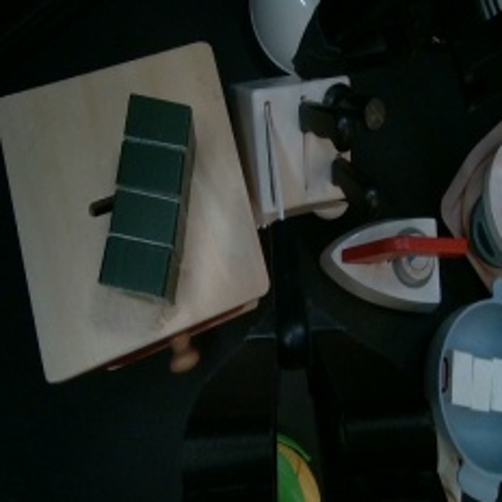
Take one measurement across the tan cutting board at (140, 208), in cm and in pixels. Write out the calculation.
Real span ~ 14.0 cm
Edges: (19, 239), (242, 184)
Span in the image = sqrt((242 - 19)**2 + (239 - 184)**2) = 230 px
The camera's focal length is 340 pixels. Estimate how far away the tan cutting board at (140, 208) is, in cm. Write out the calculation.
Distance from the camera = focal length * real span / span in the image = 340 * 14.0 / 230 = 20.7 cm
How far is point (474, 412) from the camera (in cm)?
33.4
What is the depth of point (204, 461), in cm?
6.9
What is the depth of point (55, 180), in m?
0.213
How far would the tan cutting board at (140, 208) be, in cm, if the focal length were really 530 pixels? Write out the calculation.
Distance from the camera = focal length * real span / span in the image = 530 * 14.0 / 230 = 32.3 cm
